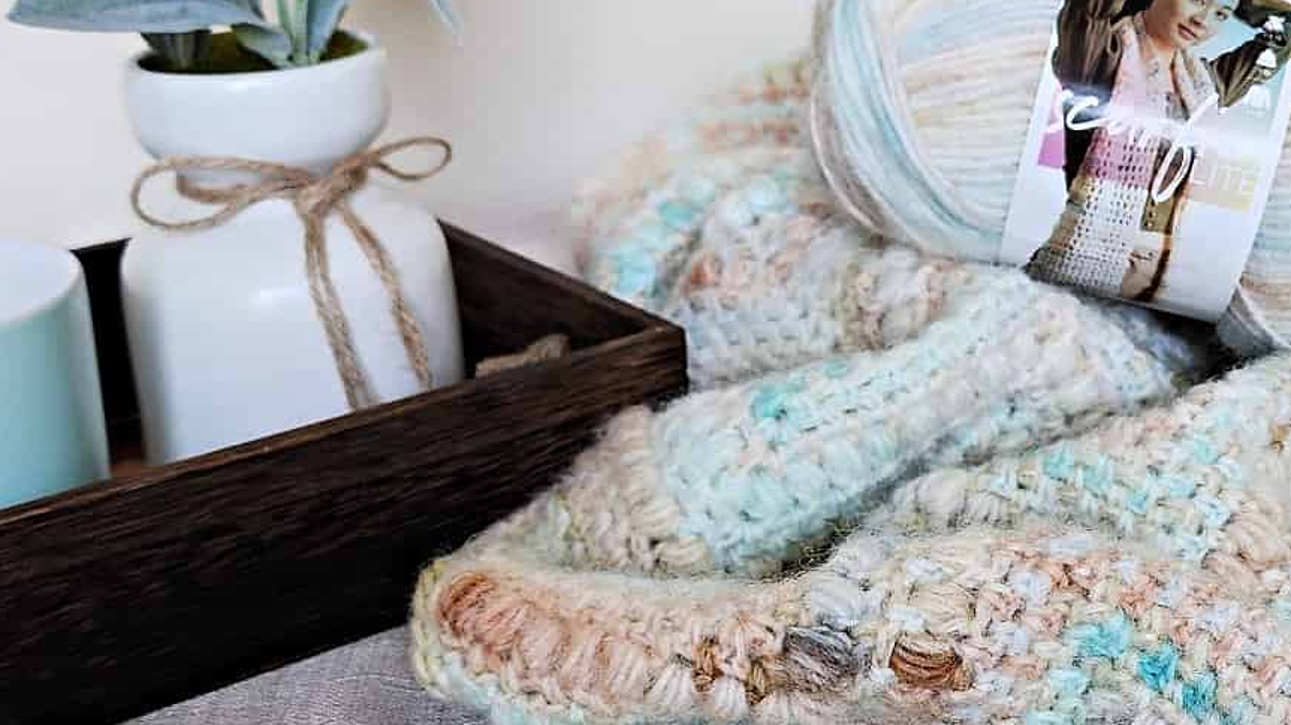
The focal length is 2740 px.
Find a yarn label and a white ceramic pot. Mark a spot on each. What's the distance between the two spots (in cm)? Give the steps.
Yarn label: pixel (1161, 114), depth ~ 64.1 cm
White ceramic pot: pixel (252, 265), depth ~ 65.9 cm
Gap in the image plane ~ 21.9 cm
Depth gap = 65.9 - 64.1 = 1.8 cm
Straight-line distance = sqrt(gap in the image plane**2 + depth gap**2) = sqrt(21.9**2 + 1.8**2) = 22.0 cm
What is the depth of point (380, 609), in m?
0.657
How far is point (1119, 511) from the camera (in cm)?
60.4
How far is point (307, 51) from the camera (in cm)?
66.8
